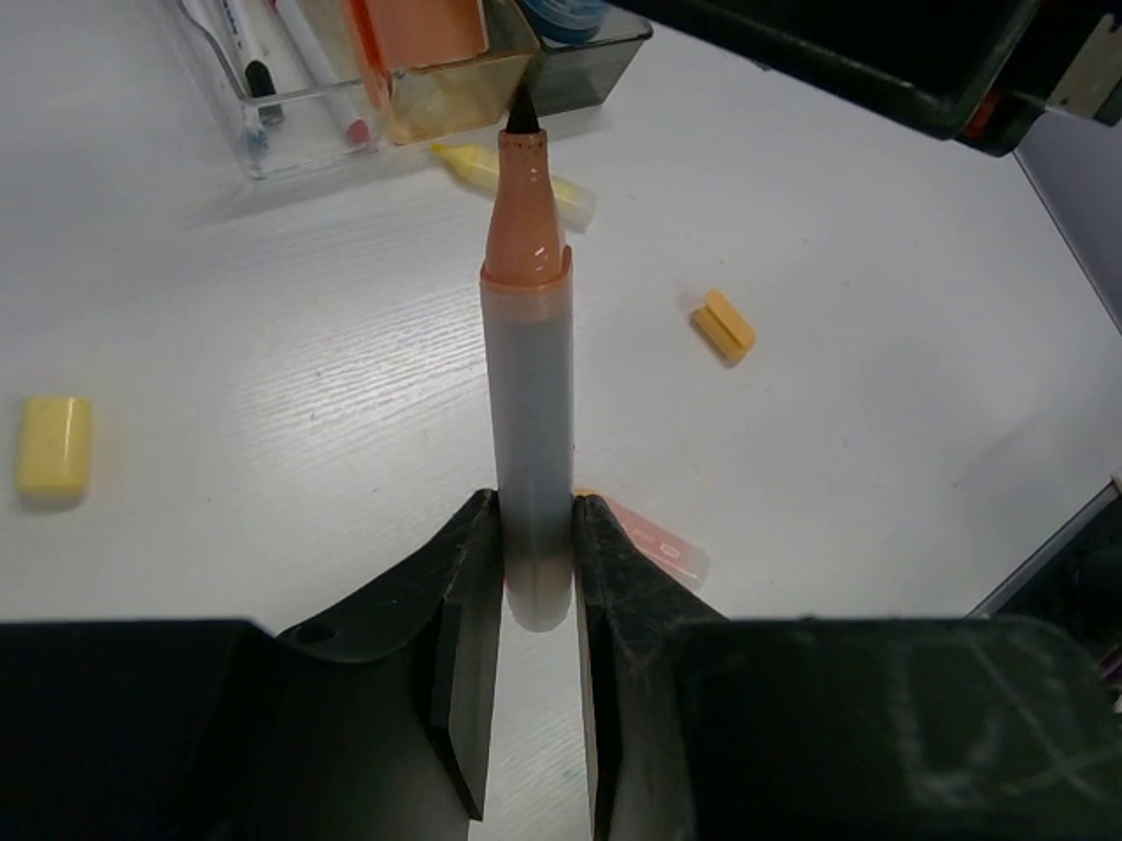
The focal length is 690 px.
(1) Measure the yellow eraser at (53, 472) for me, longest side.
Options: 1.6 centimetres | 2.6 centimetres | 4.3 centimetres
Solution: 4.3 centimetres
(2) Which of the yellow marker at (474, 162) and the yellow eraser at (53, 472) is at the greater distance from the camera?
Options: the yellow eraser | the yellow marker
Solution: the yellow marker
